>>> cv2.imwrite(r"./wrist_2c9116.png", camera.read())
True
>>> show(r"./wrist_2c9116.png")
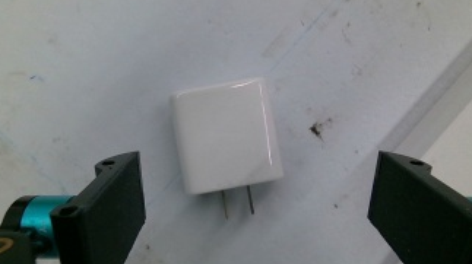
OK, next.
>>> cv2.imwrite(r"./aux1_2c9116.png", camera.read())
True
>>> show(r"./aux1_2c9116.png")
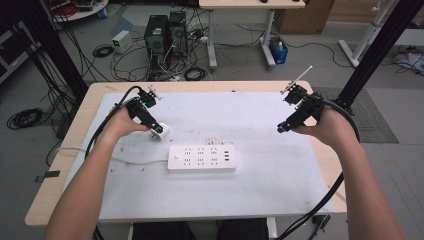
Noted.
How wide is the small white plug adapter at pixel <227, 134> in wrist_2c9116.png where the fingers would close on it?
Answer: 45 millimetres.
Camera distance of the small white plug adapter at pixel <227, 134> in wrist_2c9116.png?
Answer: 144 millimetres.
